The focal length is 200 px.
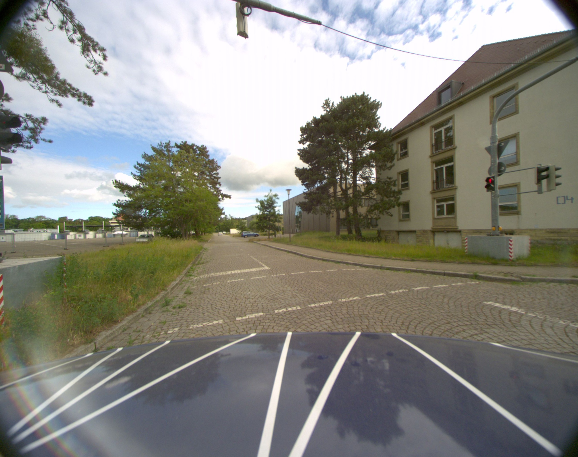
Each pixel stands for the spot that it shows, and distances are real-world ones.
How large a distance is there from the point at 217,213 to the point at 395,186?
23727mm

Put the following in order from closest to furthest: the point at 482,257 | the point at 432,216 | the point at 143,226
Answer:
1. the point at 482,257
2. the point at 432,216
3. the point at 143,226

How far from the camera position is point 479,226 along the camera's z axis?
53.3 ft

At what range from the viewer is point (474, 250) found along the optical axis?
836 centimetres

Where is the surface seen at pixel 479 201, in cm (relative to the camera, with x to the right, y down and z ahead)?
(1515, -233, 1624)

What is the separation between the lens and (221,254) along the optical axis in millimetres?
14959

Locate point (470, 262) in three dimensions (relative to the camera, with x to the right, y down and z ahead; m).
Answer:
(7.18, 1.25, 8.06)

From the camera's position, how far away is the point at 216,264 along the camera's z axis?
34.2 ft

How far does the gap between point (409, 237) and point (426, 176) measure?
22.0ft

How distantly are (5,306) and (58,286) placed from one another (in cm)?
90

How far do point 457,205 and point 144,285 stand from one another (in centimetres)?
2241

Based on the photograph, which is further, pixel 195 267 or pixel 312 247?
pixel 312 247

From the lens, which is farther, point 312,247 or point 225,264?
point 312,247

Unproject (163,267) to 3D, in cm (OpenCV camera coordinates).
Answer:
(-423, 123, 678)

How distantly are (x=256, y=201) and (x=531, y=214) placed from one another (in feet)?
92.2

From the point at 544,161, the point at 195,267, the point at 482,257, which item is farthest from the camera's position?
the point at 544,161

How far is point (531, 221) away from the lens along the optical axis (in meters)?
13.6

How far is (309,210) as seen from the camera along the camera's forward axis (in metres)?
24.4

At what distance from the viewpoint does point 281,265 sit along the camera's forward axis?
9453 mm

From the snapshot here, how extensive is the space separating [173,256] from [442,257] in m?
13.1

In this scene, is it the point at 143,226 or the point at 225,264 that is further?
the point at 143,226

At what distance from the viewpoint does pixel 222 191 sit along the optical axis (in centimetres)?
4516

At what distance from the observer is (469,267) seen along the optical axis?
7735 mm
